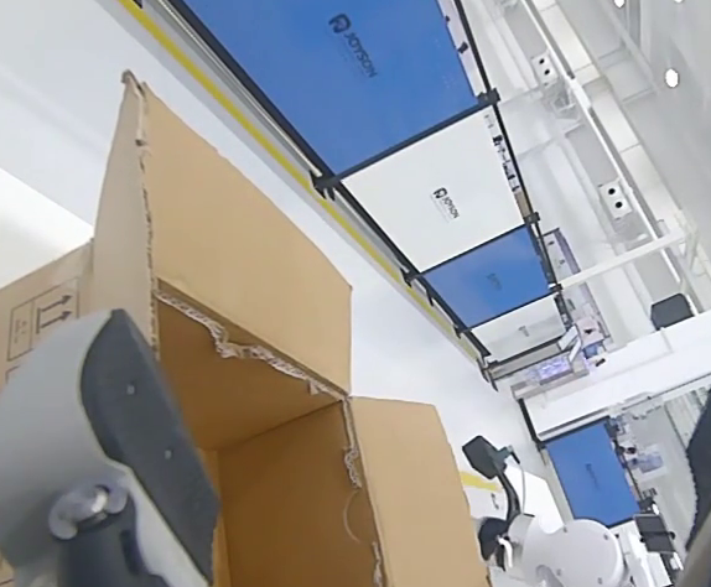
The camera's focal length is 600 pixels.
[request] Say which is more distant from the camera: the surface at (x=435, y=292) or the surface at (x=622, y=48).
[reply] the surface at (x=622, y=48)
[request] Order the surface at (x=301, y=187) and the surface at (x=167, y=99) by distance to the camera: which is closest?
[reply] the surface at (x=167, y=99)
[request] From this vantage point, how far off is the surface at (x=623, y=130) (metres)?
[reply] 9.18 metres
